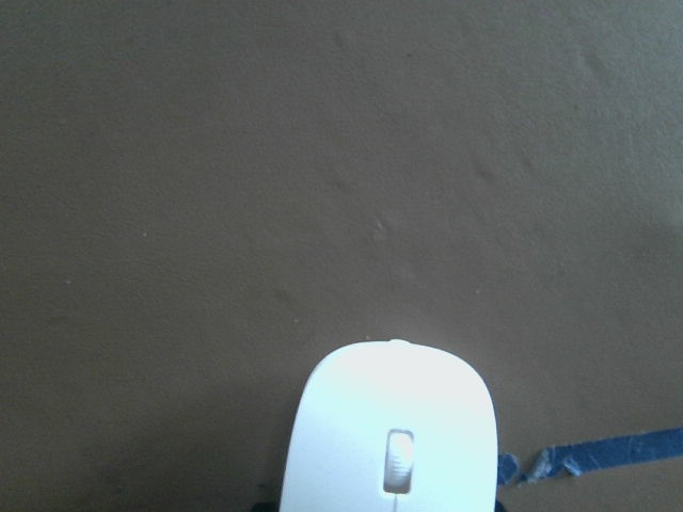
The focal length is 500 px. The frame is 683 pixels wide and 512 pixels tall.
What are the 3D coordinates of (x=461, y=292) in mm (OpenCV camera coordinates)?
(35, 10, 146)

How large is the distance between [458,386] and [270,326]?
55 mm

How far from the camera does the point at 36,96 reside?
13.2 centimetres

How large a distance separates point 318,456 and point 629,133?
0.12m

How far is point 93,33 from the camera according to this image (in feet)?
0.43

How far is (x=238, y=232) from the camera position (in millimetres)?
139

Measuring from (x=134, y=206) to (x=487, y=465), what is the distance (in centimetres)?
11.2

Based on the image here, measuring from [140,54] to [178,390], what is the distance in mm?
93

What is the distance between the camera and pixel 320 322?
0.471 feet

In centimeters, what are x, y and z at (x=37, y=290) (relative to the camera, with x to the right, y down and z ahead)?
(-8.4, 0.9, 13.7)

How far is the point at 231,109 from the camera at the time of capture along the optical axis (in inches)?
5.34

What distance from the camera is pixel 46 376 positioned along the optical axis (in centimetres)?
14.0

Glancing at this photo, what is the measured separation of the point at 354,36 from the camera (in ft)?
0.45

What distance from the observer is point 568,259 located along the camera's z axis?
0.482 feet

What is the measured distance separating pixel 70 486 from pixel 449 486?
0.11m

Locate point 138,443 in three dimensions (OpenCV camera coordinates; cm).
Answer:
(-5.9, 5.4, 14.4)

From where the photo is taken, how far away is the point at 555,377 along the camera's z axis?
0.15 meters
